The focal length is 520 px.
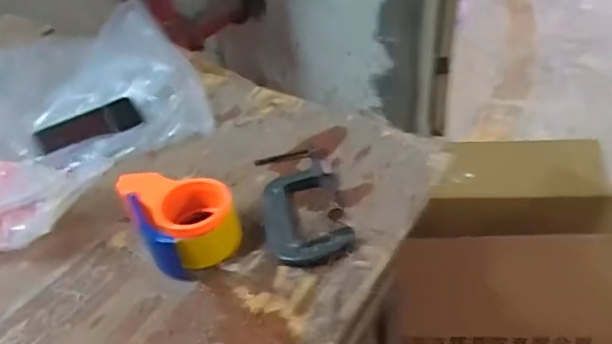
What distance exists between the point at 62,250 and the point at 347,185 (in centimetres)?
34.0

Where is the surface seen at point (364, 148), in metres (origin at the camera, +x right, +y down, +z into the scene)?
(0.075, -0.030, 0.681)

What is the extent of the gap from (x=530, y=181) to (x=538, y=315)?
0.289 m

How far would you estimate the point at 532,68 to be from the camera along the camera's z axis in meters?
1.921

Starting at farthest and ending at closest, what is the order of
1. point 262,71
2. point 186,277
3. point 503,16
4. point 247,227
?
point 503,16, point 262,71, point 247,227, point 186,277

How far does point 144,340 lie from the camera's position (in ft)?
1.654

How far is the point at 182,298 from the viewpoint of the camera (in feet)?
1.757

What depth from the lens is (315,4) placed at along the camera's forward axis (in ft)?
5.294

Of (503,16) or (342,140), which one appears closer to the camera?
(342,140)

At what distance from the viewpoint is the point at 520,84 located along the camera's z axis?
6.371ft

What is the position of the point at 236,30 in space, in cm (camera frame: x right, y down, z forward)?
(-22.7, -46.2, 172.0)

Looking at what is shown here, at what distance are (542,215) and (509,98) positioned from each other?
2.968 ft

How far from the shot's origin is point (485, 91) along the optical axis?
7.012 feet

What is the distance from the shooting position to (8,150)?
68.9cm

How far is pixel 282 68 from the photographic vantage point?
67.26 inches

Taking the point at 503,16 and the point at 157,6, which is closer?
the point at 157,6

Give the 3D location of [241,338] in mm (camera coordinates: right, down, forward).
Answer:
(-61, 157, 489)

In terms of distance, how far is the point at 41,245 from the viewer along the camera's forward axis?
59.7 centimetres

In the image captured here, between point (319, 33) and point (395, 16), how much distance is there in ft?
0.960

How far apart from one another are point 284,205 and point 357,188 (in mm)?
94

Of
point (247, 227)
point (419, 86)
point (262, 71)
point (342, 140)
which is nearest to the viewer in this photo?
point (247, 227)

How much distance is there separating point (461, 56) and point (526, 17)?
593 millimetres

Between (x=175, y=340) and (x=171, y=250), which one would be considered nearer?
(x=175, y=340)
